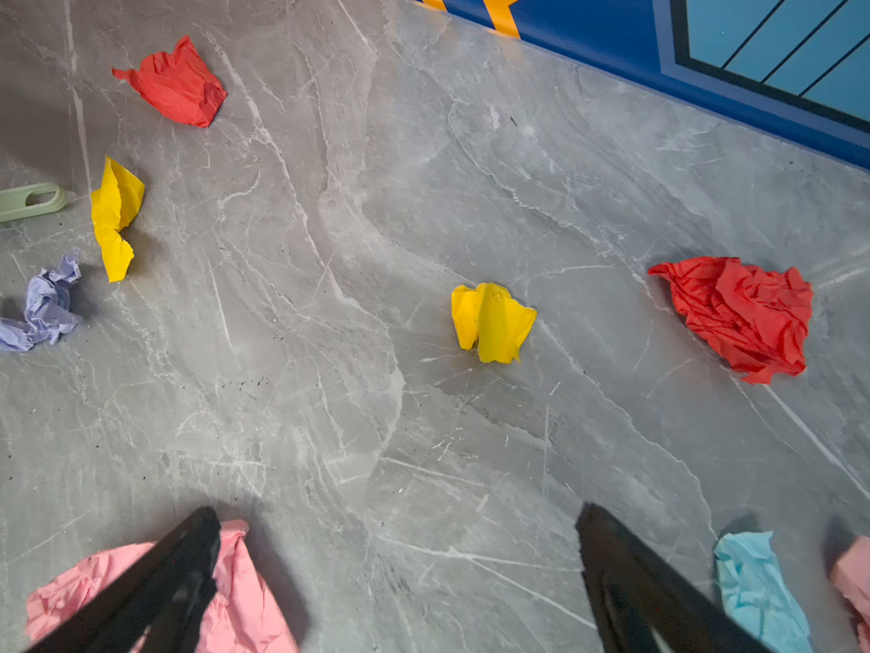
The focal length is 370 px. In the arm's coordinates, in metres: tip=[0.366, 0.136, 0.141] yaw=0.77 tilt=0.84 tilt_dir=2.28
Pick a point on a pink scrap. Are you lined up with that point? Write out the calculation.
Pink scrap: pixel (238, 588)
Going straight down, the gripper lands at: (379, 493)
Error right in the picture: about -0.070 m
Error up in the picture: about -0.039 m
Picture right, in the arm's axes = (cos(yaw), sin(yaw)) = (cos(0.77), sin(0.77)) = (0.718, 0.696)
Picture up, in the arm's axes = (-sin(yaw), cos(yaw)) = (-0.696, 0.718)
Move = error right * picture right + error up * picture up = -0.070 * (0.718, 0.696) + (-0.039) * (-0.696, 0.718) = (-0.023, -0.077) m
New position = tip + move = (0.366, 0.136) + (-0.023, -0.077) = (0.343, 0.059) m
Length of the move = sqrt((-0.023)^2 + (-0.077)^2) = 0.080 m
Lined up (within 0.02 m)? 0.080 >= 0.02, so no
